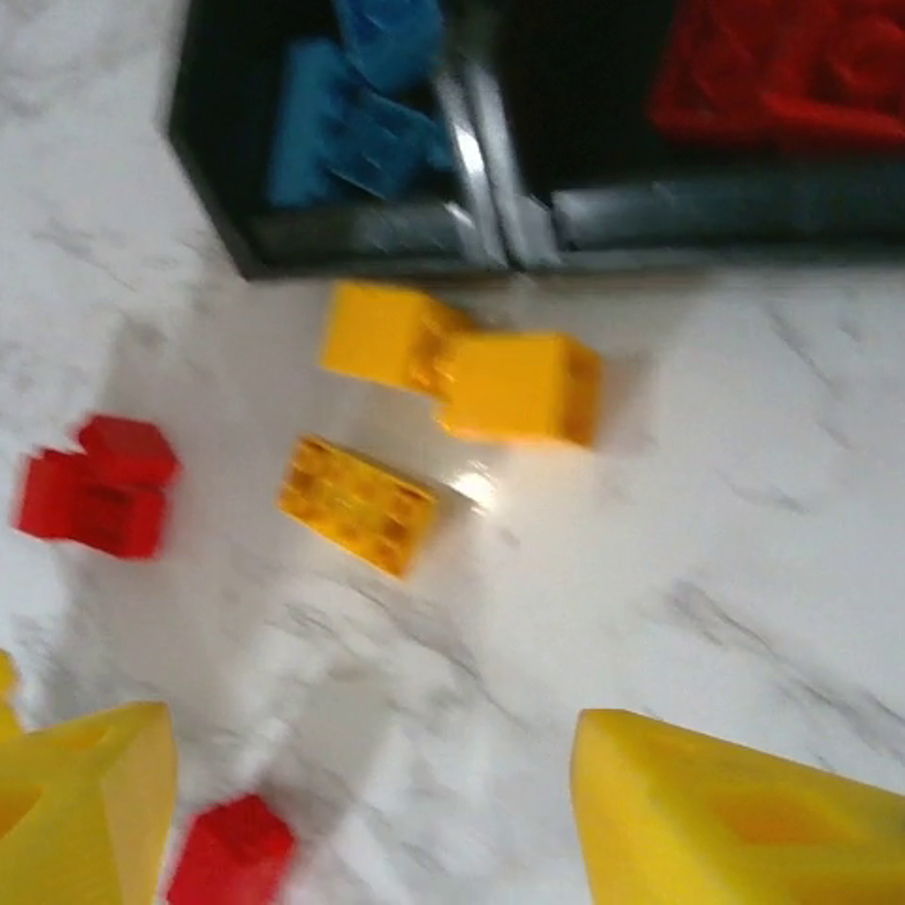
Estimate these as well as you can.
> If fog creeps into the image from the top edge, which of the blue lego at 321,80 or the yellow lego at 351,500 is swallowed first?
the blue lego
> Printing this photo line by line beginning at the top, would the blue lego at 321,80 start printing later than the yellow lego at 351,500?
no
